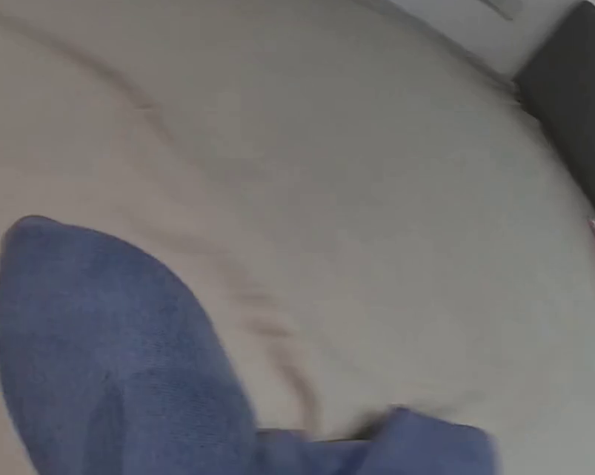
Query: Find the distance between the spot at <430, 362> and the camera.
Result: Around 0.380m.
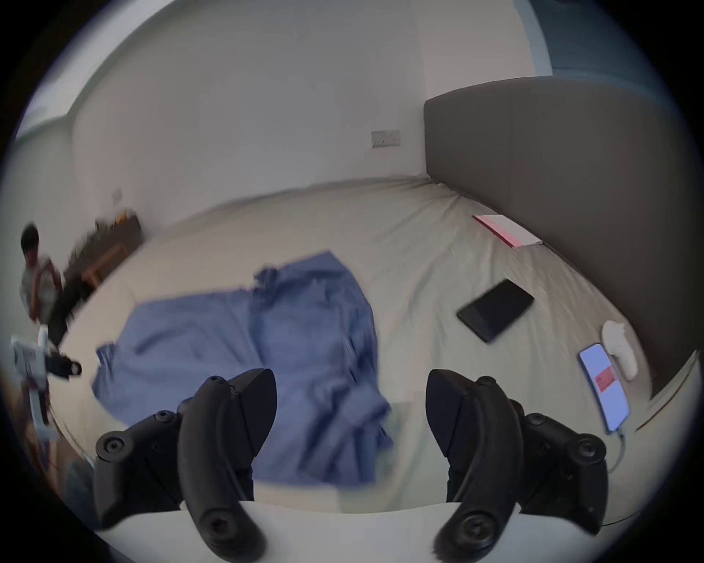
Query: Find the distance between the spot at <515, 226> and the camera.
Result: Around 0.524m.
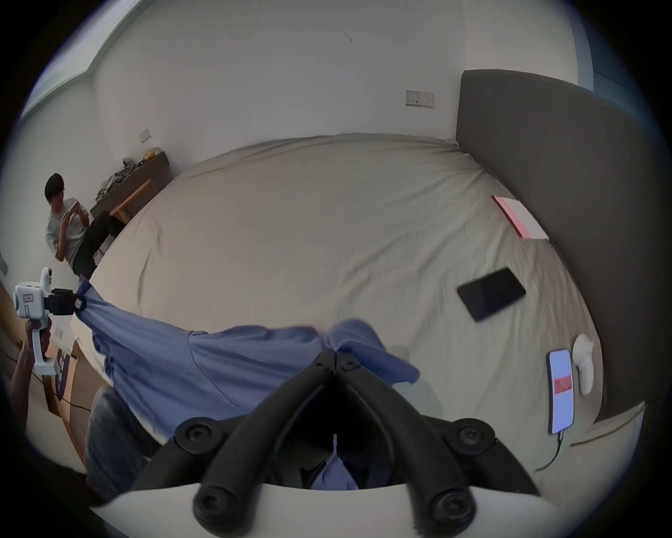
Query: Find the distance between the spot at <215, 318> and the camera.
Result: Around 0.328m.
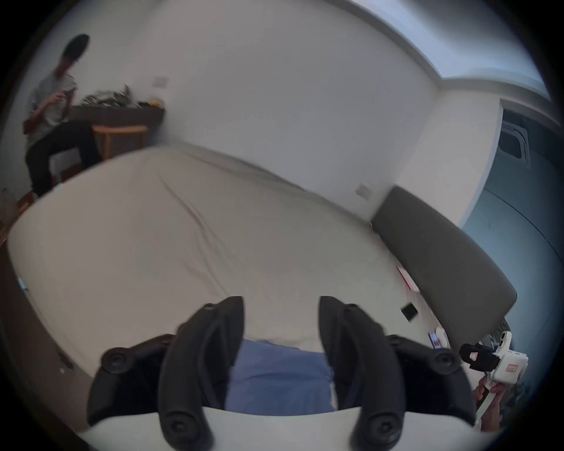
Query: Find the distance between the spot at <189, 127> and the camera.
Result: Around 1.128m.
